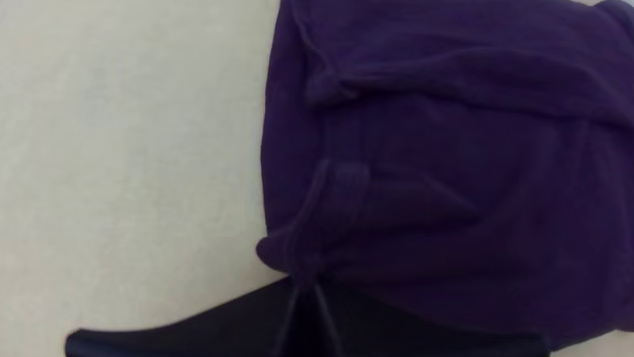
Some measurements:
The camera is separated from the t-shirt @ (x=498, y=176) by 17 cm.
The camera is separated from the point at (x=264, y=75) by 18 cm.
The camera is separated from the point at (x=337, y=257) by 14 cm.
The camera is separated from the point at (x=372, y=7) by 20 cm.
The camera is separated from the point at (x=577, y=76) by 19 cm.
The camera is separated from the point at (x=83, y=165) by 15 cm.
